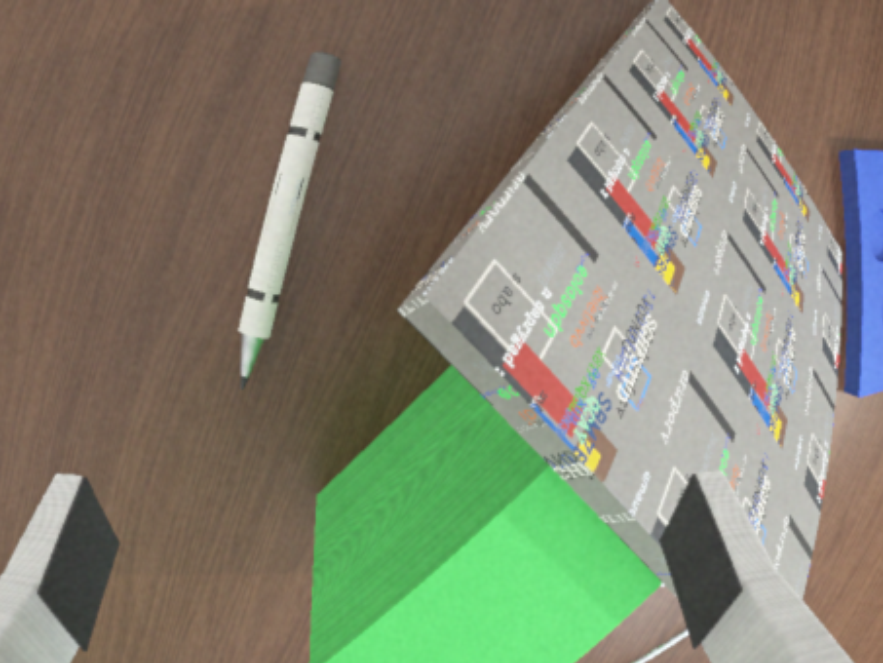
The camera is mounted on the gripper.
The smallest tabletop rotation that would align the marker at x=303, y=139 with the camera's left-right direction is 74°.
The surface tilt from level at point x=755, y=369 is 36°.
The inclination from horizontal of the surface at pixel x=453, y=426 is 90°.
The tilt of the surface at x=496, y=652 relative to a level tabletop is 0°.
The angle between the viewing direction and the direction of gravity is 13°.
